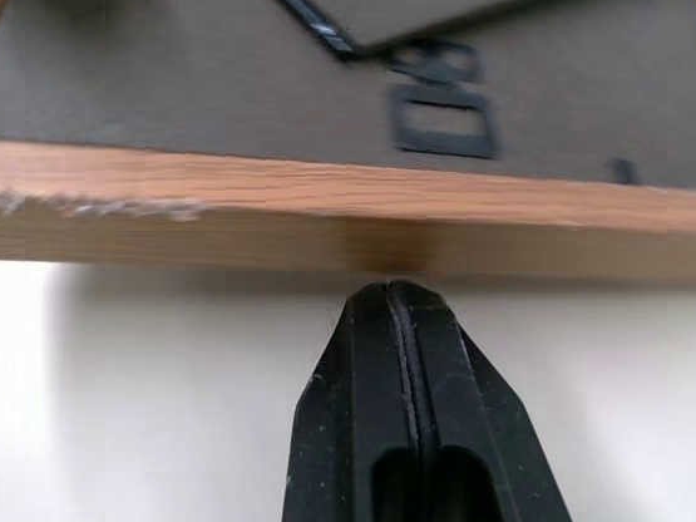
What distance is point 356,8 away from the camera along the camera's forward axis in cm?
10.8

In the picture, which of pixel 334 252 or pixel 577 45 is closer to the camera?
pixel 334 252

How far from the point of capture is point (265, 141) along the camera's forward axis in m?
0.087

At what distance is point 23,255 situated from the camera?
3.07 inches

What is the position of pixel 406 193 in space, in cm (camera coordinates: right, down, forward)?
(1.0, -1.1, 8.2)

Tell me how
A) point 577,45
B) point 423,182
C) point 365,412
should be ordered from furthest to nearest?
point 577,45, point 423,182, point 365,412

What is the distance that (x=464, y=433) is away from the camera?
59 mm

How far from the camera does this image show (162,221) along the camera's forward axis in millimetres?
74

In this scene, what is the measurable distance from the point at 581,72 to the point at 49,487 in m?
0.145

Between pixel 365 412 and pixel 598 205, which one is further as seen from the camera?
pixel 598 205

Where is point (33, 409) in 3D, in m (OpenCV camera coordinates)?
(-0.063, 0.030, 0.097)

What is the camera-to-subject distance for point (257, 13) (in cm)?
10.5

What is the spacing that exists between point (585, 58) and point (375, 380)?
10.4cm

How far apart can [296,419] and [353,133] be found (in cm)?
5.3

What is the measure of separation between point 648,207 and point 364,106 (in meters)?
0.057

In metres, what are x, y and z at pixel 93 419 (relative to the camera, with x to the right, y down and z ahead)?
(-0.050, 0.031, 0.097)

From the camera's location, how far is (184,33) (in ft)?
0.320

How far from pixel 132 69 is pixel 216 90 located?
0.052 ft

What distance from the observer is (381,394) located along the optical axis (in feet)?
0.208

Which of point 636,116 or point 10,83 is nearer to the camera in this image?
point 10,83

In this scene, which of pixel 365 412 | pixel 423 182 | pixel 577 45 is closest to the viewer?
pixel 365 412

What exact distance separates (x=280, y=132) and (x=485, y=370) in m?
0.053

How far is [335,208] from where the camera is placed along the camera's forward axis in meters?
0.078
